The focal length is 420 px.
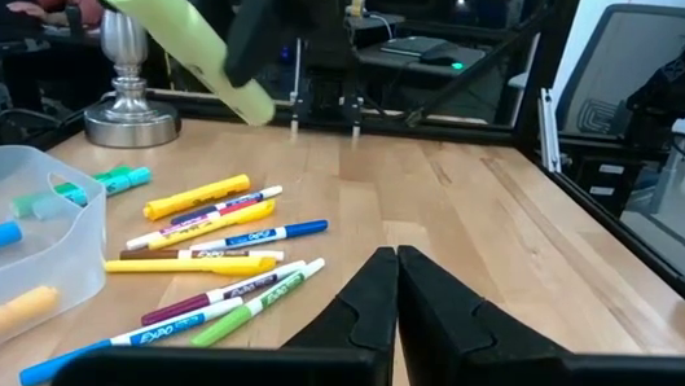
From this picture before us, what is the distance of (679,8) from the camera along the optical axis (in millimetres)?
1079

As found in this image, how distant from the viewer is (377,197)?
0.533 m

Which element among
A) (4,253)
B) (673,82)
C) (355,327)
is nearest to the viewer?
(355,327)

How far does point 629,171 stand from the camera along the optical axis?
2.690ft

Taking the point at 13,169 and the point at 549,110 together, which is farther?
the point at 549,110

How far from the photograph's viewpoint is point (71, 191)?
367 mm

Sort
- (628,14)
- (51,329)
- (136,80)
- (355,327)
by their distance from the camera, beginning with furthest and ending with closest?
(628,14), (136,80), (51,329), (355,327)

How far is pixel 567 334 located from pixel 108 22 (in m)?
0.658

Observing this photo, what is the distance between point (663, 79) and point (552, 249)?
0.514 metres

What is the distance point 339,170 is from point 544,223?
277 millimetres

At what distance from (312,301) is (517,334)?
295mm

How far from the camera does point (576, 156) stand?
785mm

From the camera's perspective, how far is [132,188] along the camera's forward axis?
1.602 ft

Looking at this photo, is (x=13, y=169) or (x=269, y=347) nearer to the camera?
(x=269, y=347)

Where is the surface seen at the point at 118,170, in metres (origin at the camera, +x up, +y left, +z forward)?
(0.026, 0.261, 0.489)

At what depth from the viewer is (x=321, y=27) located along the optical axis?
216mm

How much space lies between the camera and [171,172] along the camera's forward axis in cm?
53.6

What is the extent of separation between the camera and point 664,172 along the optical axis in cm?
83.7

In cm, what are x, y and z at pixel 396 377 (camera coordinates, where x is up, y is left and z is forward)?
(-12.5, -3.7, 28.3)

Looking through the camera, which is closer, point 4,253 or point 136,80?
point 4,253

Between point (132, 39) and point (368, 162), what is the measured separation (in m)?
0.376

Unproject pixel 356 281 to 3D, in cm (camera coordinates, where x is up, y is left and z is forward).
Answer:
(-1.8, -0.3, 8.3)

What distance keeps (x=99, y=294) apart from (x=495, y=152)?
0.647 meters
